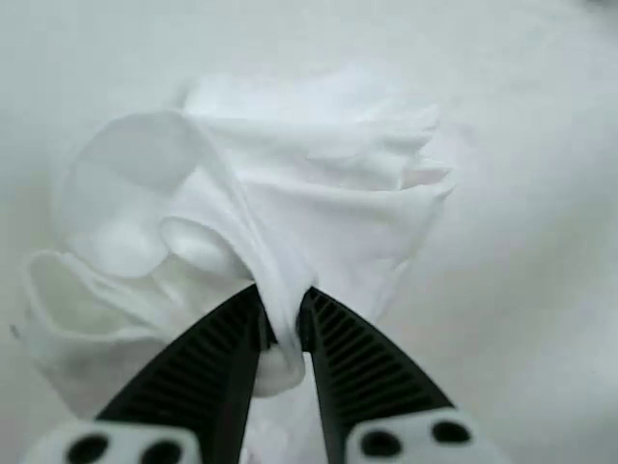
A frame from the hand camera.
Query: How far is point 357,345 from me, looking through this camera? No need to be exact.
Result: That's 10 cm.
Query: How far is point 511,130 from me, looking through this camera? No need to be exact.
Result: That's 18 cm.
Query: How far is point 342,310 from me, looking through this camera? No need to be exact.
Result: That's 11 cm.
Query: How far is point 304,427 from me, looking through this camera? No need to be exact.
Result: That's 20 cm.
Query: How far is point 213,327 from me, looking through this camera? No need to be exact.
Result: That's 10 cm.
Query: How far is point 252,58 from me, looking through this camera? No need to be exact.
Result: That's 18 cm.
